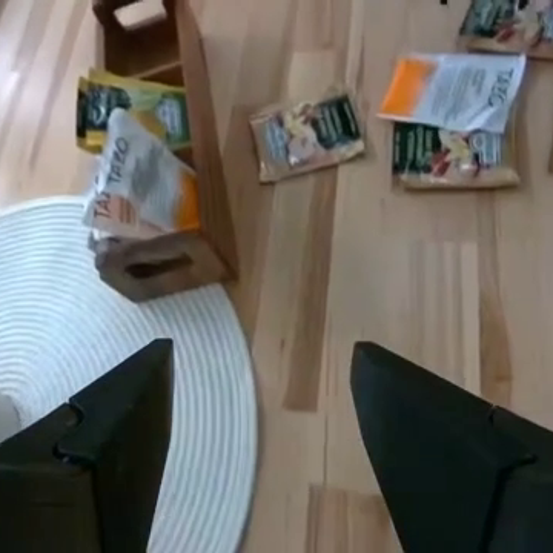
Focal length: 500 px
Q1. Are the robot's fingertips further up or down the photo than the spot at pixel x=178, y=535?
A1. up

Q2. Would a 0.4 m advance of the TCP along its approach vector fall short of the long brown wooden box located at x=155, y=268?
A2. nope

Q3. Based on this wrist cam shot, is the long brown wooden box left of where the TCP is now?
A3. yep

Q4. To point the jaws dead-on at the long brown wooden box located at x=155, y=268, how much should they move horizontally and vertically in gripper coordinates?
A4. left 0.056 m, down 0.046 m

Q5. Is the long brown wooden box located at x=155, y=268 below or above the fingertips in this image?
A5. above

